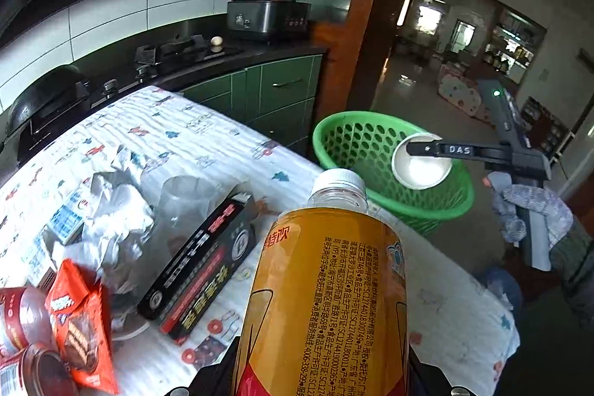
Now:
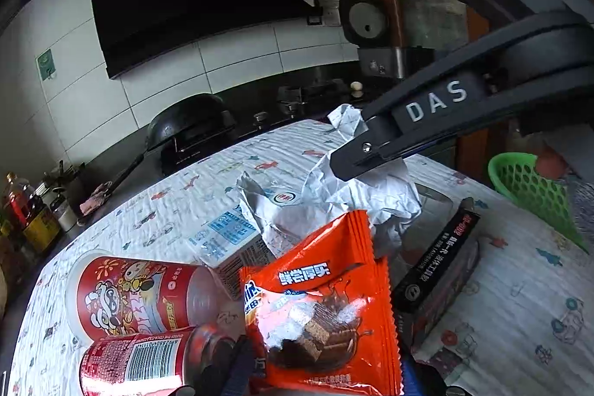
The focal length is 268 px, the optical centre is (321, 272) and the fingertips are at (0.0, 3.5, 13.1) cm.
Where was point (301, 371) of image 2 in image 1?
[83, 372]
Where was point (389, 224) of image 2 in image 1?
[131, 239]
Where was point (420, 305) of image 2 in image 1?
[161, 311]
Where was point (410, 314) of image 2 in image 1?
[153, 321]
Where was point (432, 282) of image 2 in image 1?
[174, 287]
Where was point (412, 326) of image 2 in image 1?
[161, 328]
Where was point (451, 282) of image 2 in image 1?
[205, 279]
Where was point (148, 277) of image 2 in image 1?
out of view
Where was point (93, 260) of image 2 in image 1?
out of view
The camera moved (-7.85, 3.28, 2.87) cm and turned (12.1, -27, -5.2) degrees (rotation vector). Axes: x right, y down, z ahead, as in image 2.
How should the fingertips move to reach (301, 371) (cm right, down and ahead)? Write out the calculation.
Same point in image 1: (83, 372)
Lens distortion: too large to triangulate
Depth by eye ~ 11.1 cm
Right of the camera ~ -0.9 cm
Down from the camera ~ 4.3 cm
From the fingertips = (right, down, depth) - fingertips = (-0.9, 4.3, 11.1) - (0.0, 3.5, 13.1) = (-0.9, 0.8, -2.0) cm
If I closed now, would that point be between the fingertips? yes
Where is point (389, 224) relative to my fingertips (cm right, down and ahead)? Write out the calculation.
Same point in image 1: (131, 239)
Lens distortion: too large to triangulate
Depth by eye ~ 14.1 cm
Right of the camera = (x - centre x) * depth / focal length = (389 - 321) * 14.1 / 268 = 3.6 cm
Down from the camera = (y - centre y) * depth / focal length = (224 - 272) * 14.1 / 268 = -2.5 cm
From the fingertips = (right, down, depth) - fingertips = (3.6, -2.5, 14.1) - (0.0, 3.5, 13.1) = (3.6, -6.0, 1.0) cm
If I closed now, would that point be between the fingertips? no
